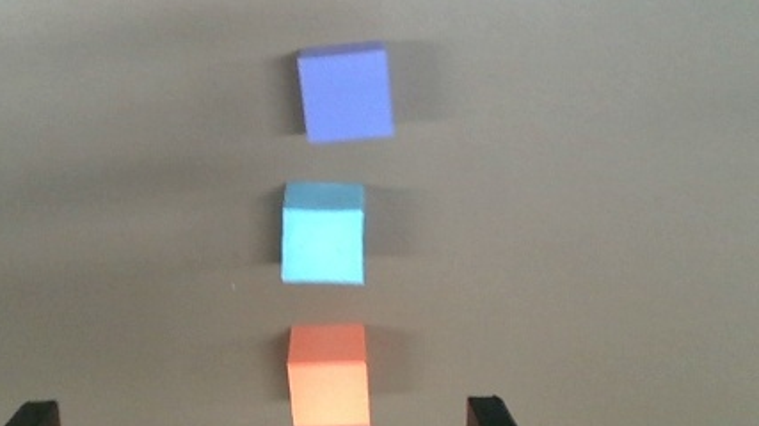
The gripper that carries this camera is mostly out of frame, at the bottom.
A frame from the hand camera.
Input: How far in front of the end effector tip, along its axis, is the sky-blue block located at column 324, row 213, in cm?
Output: 33.9 cm
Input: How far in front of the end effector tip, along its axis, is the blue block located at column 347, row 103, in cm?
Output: 32.9 cm
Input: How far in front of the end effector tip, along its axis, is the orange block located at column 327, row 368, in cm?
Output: 36.6 cm
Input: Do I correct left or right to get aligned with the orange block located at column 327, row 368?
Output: right
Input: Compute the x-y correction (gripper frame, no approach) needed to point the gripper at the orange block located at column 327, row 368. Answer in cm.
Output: right by 2.8 cm; down by 15.0 cm
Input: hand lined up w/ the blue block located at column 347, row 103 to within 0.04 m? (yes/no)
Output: no
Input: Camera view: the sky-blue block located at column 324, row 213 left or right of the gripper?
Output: right
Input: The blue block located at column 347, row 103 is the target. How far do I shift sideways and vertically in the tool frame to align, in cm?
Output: right by 4.0 cm; up by 6.1 cm
